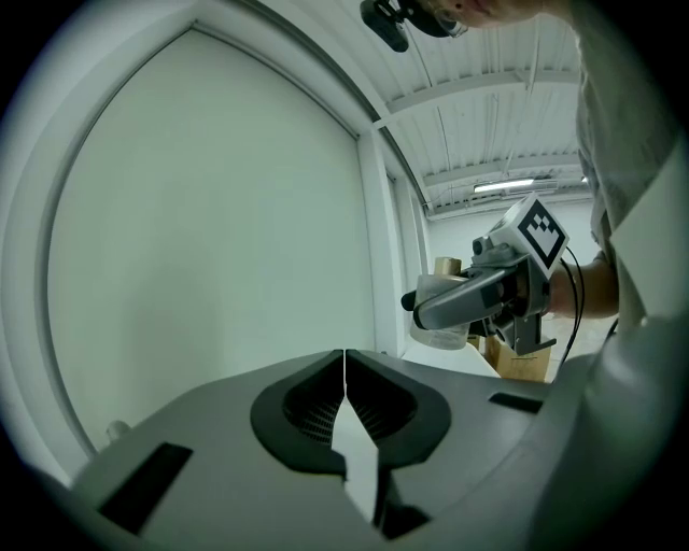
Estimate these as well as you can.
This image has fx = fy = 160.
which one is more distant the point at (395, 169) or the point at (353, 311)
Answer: The point at (395, 169).
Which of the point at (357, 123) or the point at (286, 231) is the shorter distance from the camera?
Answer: The point at (286, 231).
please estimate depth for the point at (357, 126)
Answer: 108.6 cm.
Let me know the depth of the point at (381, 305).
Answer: 119.2 cm.
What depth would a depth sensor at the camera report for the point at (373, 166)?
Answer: 115.8 cm.
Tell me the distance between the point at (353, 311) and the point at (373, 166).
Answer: 113.0 cm.
